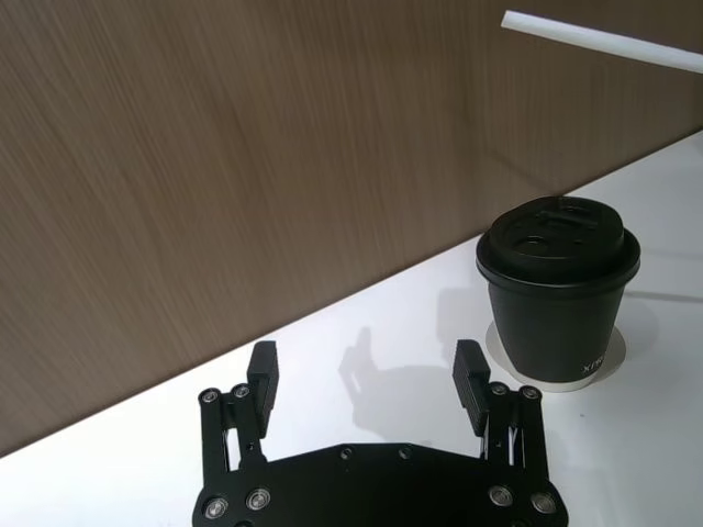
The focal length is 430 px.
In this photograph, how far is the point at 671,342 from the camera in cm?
29.9

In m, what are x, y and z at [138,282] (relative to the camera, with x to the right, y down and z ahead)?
(-0.166, 0.013, 0.338)

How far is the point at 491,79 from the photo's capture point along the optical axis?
418mm

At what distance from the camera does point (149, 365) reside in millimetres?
368

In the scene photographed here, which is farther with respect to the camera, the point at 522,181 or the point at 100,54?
the point at 522,181

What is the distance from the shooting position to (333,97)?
13.89 inches

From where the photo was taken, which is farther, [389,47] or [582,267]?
[389,47]

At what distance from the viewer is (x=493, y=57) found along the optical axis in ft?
1.342

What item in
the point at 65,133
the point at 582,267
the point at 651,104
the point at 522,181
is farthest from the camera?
the point at 651,104

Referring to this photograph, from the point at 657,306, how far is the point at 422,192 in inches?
8.68

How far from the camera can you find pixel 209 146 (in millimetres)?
324

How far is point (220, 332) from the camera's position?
387 mm

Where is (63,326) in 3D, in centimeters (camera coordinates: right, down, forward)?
(-21.8, 4.6, 32.4)

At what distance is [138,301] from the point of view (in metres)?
0.343

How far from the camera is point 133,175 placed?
12.11 inches

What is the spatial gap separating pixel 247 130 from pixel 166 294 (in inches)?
5.82

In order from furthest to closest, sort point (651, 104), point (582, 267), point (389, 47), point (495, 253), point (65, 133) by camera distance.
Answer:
point (651, 104) > point (389, 47) > point (65, 133) > point (495, 253) > point (582, 267)

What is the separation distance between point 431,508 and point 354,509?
0.020m

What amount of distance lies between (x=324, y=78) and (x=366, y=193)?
0.352 ft

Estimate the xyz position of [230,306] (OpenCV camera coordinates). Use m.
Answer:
(-0.106, 0.036, 0.382)

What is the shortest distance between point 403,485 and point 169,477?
0.234 m

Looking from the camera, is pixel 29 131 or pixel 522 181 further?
pixel 522 181

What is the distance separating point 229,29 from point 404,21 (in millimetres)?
146
